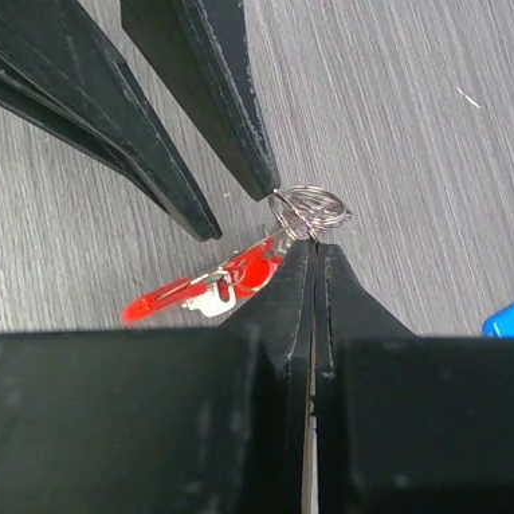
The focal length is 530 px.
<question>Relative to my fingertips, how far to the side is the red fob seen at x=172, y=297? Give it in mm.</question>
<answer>Left: 82 millimetres</answer>
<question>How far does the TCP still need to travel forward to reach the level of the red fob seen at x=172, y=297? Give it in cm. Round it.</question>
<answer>6 centimetres</answer>
